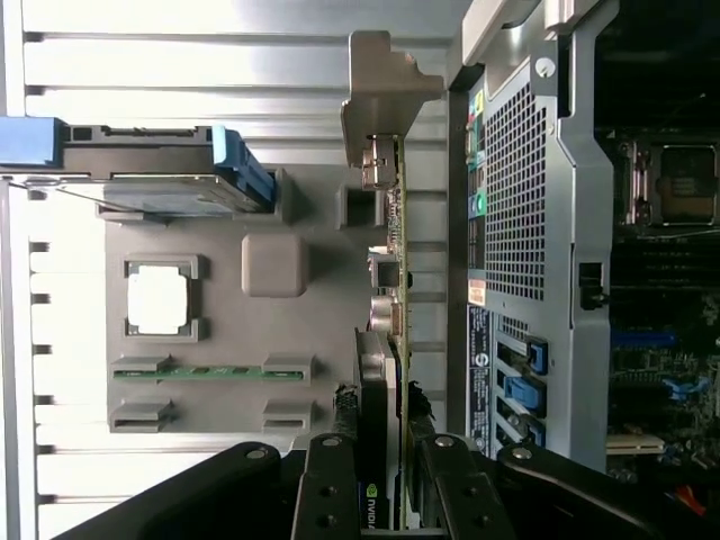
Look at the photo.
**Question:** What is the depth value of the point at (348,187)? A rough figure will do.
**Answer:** I'd estimate 30 centimeters.

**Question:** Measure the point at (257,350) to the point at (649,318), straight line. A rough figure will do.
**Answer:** Somewhere around 30 centimeters.

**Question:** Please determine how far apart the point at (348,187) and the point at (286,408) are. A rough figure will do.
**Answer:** Just about 17 centimeters.

